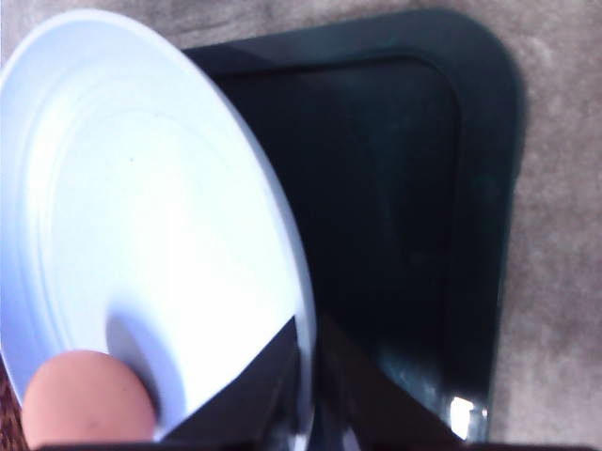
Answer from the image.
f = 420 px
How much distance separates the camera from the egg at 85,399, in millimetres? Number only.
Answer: 167
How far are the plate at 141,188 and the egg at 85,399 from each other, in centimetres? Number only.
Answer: 8.6
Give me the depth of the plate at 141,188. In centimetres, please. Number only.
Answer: 16.4
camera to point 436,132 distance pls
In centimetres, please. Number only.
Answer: 10.2
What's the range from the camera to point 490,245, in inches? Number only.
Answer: 3.9
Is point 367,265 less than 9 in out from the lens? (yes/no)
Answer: Yes.
